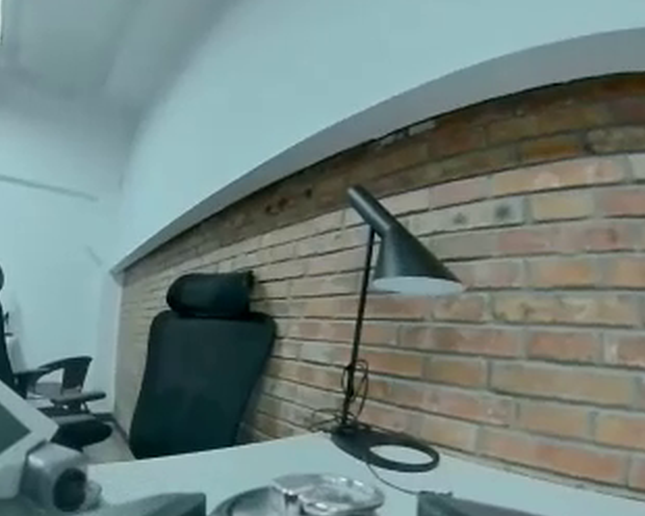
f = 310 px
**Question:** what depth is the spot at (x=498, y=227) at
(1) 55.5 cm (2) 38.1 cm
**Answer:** 1

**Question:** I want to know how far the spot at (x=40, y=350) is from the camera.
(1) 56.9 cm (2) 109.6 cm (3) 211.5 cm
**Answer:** 3

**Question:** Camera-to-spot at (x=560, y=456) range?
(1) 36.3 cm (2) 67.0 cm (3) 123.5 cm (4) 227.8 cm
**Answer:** 1

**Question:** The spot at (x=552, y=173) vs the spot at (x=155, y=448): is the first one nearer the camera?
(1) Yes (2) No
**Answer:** 1

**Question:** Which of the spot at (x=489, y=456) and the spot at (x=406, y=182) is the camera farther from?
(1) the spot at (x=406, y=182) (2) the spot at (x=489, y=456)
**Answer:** 1

